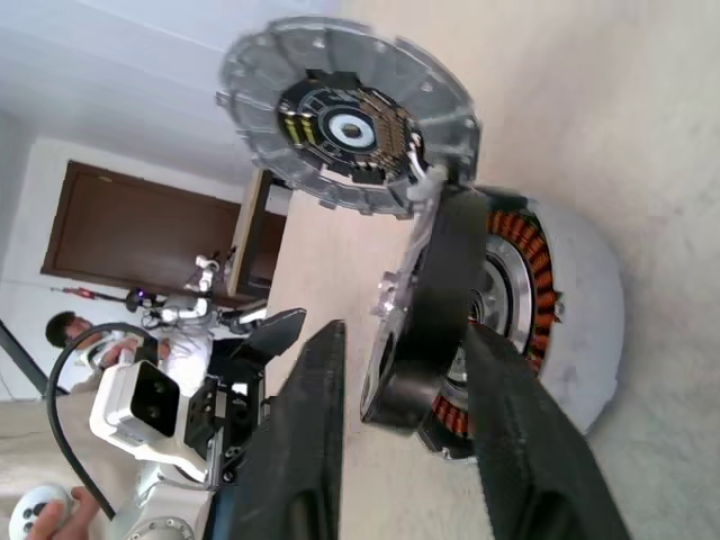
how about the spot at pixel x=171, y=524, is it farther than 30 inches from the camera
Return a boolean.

False

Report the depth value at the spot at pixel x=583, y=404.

11.3 centimetres

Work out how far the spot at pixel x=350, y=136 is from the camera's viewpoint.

15.9 centimetres

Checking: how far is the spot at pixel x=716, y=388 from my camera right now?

9.8 centimetres

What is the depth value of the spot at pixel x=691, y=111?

11.8 centimetres

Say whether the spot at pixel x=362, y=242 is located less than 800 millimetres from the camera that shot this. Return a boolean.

True

